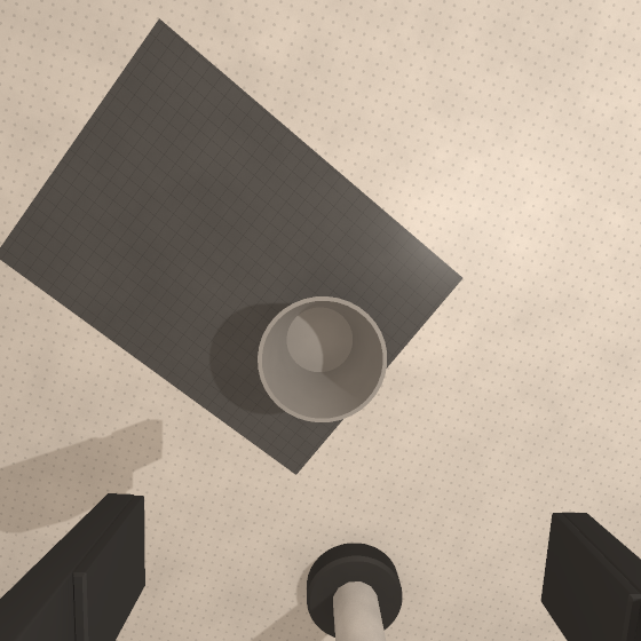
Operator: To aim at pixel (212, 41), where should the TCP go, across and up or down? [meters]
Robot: Left by 0.090 metres; up by 0.242 metres.
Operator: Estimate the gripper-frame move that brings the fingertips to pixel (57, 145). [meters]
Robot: Left by 0.217 metres; up by 0.164 metres; forward by 0.259 metres.
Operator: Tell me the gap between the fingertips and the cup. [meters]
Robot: Around 0.265 metres.
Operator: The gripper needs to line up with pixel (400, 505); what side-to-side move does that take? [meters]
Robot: Right by 0.070 metres.
